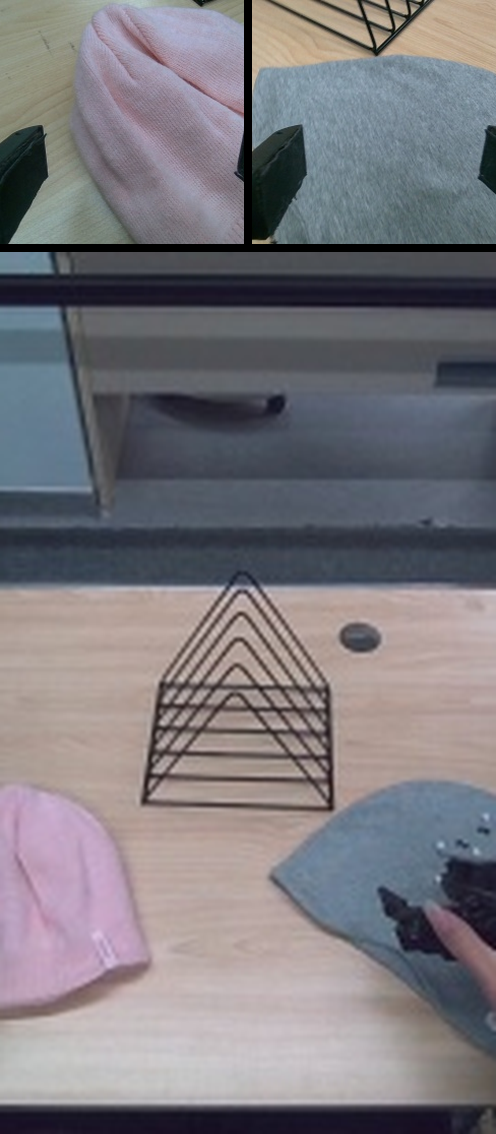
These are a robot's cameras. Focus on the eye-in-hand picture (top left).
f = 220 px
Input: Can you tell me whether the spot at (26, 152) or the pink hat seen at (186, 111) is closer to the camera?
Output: the spot at (26, 152)
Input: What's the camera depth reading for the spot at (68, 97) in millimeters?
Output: ~181 millimetres
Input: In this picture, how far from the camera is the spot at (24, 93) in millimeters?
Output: ~183 millimetres
